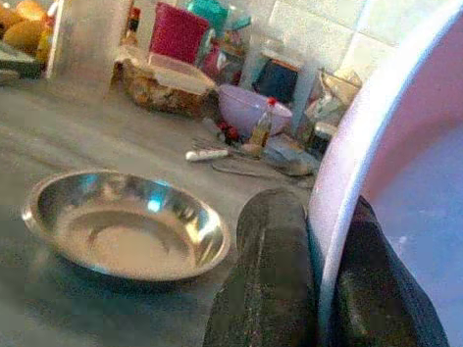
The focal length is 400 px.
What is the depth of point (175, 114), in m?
0.70
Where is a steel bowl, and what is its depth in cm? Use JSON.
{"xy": [124, 223], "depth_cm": 32.6}
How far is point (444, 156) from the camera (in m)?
0.12
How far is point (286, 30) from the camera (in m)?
0.84
